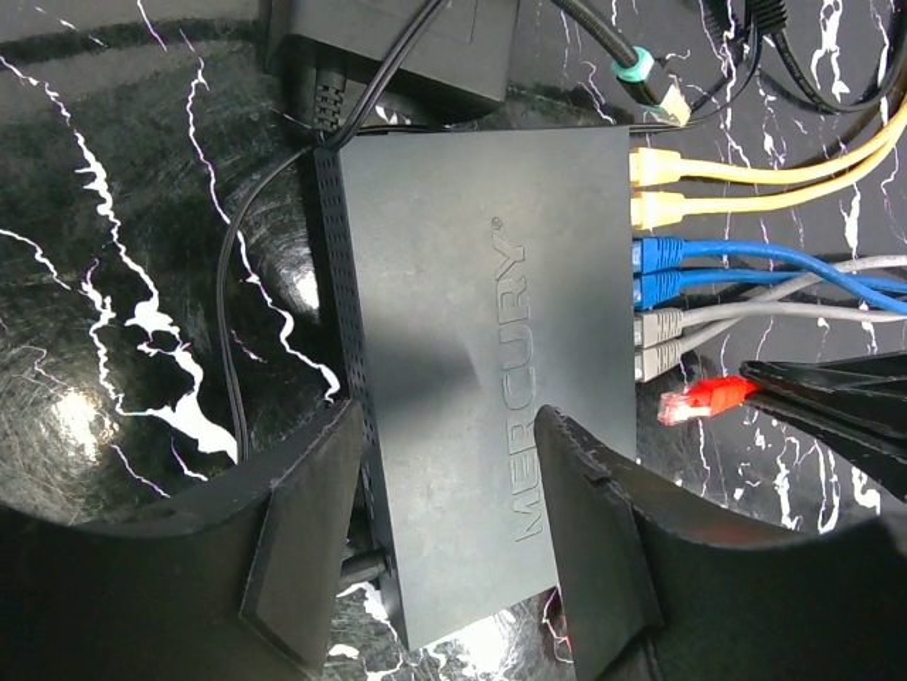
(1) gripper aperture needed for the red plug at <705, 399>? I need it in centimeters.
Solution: That'd be about 1.4 centimeters.
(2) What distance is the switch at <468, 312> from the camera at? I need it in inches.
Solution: It's about 6.5 inches away.
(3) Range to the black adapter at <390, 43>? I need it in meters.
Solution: Close to 0.130 meters.
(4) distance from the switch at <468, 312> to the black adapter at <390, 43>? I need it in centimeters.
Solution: It comes to 7.4 centimeters.
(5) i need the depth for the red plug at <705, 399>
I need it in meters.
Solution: About 0.221 meters.
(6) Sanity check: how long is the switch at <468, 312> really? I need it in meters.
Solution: I'd say 0.157 meters.
